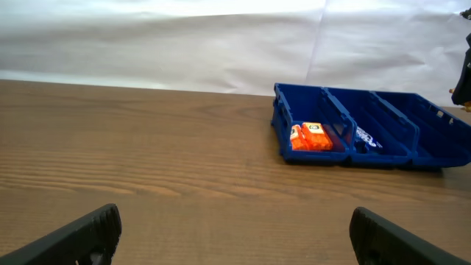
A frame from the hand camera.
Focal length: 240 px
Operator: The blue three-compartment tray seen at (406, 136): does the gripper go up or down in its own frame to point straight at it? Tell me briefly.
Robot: Move down.
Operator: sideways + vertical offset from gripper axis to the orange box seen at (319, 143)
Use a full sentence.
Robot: The gripper should go 127 mm to the right and 113 mm down.
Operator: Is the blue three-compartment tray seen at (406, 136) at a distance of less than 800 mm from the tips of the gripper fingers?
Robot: Yes
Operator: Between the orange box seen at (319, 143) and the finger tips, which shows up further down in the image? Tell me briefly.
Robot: In the image, the finger tips appear further down.
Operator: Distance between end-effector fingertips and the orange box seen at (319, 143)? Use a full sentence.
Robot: The fingertips are 324 mm from the orange box seen at (319, 143).
